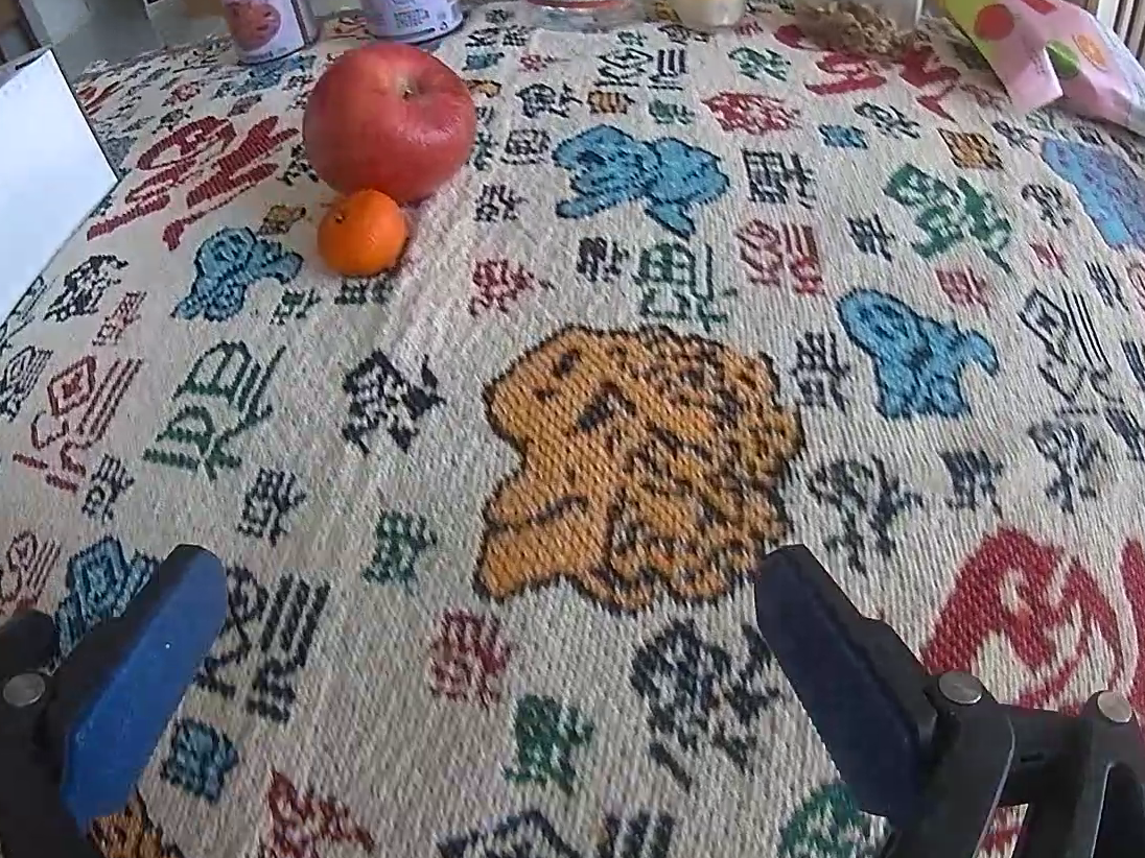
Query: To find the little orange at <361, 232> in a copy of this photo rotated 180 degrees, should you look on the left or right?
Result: right
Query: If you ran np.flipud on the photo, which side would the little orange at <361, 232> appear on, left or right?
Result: left
